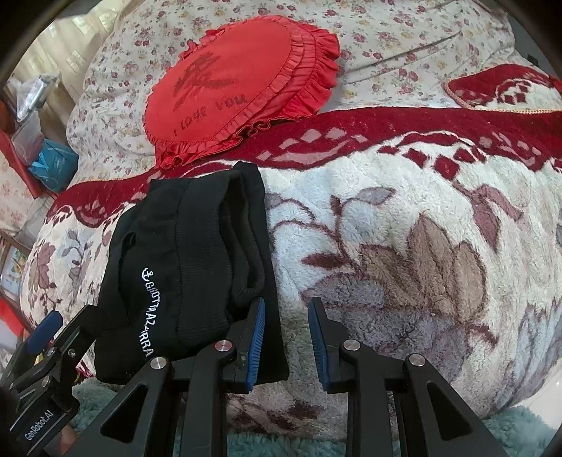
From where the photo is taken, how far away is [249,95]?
0.26 meters

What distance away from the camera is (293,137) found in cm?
23.1

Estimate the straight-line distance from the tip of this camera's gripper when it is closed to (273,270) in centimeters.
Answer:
3.5

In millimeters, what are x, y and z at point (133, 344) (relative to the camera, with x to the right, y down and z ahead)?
(-107, 69, 117)

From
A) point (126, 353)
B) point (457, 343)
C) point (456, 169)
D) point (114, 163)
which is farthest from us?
point (114, 163)

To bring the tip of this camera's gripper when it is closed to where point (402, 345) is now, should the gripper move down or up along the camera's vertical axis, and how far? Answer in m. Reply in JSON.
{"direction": "down", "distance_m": 0.022}

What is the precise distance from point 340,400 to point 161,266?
151 millimetres

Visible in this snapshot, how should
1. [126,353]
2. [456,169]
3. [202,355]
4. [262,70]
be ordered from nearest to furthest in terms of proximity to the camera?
[202,355] < [126,353] < [456,169] < [262,70]

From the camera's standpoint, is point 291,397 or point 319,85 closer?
point 291,397

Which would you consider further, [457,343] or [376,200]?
[376,200]

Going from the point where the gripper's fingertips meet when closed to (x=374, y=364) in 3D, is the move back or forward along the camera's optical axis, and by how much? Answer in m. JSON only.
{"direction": "back", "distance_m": 0.064}

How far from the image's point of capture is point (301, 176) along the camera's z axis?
0.19 meters

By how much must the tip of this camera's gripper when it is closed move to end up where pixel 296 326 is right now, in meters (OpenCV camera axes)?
(0.008, 0.014, 0.005)

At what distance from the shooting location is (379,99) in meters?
0.33

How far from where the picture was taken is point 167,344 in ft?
0.36

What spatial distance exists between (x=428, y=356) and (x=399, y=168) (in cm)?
15.0

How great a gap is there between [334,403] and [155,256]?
0.525 ft

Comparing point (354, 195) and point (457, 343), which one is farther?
point (354, 195)

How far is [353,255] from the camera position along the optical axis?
0.456 feet

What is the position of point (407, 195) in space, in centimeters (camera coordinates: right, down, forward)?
(9.7, -4.1, 14.4)

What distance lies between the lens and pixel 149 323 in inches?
4.63

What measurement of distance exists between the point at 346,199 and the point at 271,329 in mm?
110

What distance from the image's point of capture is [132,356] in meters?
0.11

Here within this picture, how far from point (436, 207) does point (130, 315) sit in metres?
0.25

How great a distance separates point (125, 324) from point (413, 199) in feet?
0.80

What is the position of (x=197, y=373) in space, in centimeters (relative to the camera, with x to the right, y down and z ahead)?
(-2.9, 4.3, 6.1)

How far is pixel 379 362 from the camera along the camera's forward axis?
66 mm
